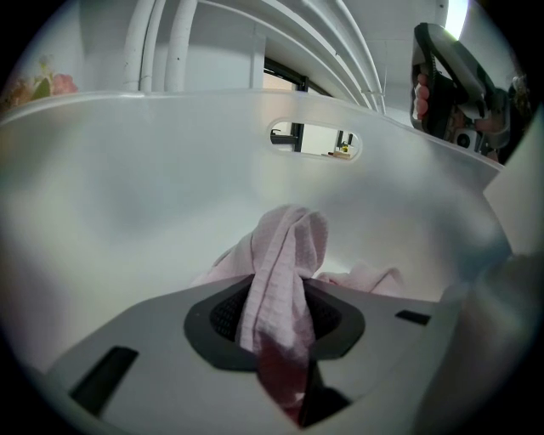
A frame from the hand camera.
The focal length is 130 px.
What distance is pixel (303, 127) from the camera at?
1.53 meters
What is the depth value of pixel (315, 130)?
1.89 meters
